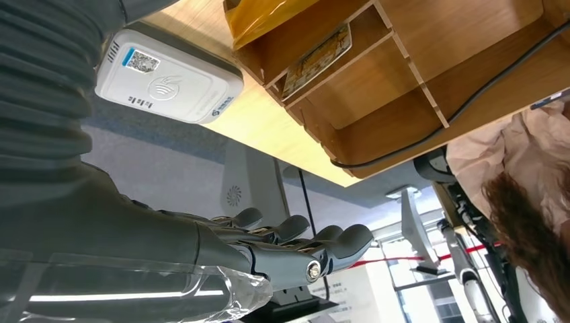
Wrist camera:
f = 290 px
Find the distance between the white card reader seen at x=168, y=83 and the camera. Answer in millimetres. 279
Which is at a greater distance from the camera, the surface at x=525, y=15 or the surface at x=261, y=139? surface at x=261, y=139
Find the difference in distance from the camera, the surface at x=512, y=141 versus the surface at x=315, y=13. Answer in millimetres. 607
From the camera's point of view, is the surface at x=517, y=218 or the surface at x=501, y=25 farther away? surface at x=517, y=218
